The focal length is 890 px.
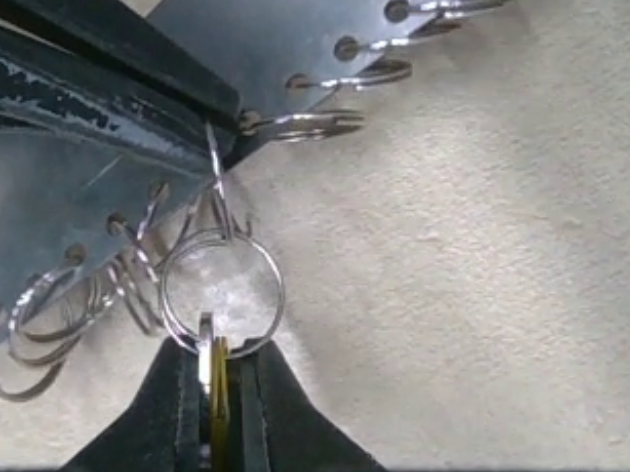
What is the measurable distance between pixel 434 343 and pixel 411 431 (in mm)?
18

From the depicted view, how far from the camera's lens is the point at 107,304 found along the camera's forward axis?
181mm

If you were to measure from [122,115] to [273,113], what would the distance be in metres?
0.04

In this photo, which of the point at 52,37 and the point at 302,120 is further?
the point at 302,120

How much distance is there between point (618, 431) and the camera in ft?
0.56

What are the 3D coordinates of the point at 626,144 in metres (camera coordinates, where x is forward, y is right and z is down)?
(0.159, 0.054, -0.016)

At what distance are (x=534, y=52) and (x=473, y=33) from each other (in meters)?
0.01

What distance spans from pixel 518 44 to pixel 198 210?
66mm

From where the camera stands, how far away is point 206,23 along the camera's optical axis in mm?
163

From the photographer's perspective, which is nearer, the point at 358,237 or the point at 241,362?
the point at 241,362

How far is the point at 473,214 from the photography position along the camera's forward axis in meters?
0.17

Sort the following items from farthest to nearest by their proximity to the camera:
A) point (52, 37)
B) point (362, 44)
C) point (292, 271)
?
point (292, 271), point (362, 44), point (52, 37)

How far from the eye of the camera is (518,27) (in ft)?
0.52

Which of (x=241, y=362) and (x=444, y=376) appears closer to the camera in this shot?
(x=241, y=362)

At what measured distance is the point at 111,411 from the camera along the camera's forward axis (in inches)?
7.47

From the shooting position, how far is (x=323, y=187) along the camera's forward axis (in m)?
0.17

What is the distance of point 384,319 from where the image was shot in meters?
0.17

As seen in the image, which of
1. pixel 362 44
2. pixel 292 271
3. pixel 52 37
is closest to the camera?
pixel 52 37

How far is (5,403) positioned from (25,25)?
10.9 cm

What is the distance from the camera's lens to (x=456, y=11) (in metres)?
0.15

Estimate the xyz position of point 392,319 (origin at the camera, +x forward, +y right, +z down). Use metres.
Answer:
(0.174, 0.014, 0.016)

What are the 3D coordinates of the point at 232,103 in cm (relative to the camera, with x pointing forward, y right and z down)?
(13.6, -1.3, -2.1)
